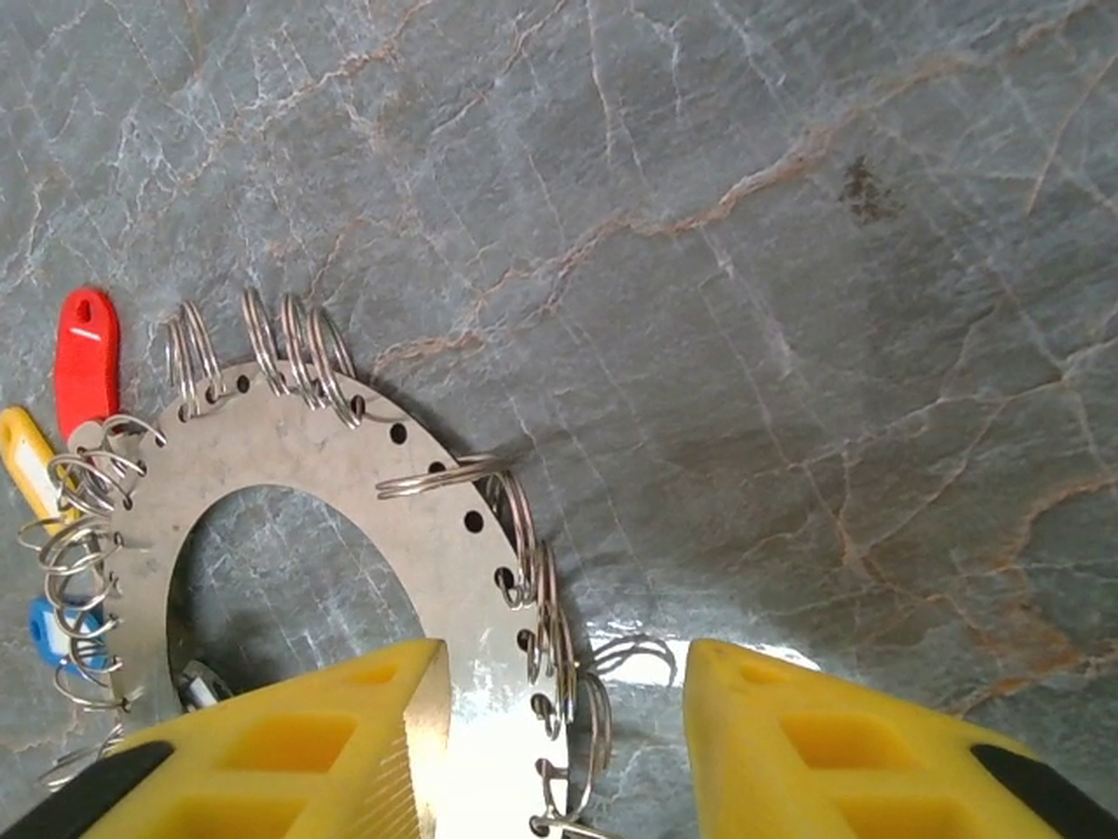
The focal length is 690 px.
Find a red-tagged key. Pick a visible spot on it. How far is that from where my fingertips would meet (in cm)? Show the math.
Where the fingertips would meet: pixel (568, 670), depth ~ 9.3 cm
Red-tagged key: pixel (88, 350), depth ~ 17.8 cm
Ahead = object depth - fingertip depth = 17.8 - 9.3 = 8.5 cm
Right of the fingertips ~ -12.6 cm
Down from the fingertips ~ -5.2 cm
Straight-line distance = sqrt(ahead**2 + right**2 + down**2) = sqrt(8.5**2 + (-12.6)**2 + (-5.2)**2) = 16.1 cm
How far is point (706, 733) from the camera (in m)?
0.081
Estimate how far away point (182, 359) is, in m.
0.164
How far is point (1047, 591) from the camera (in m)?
0.085
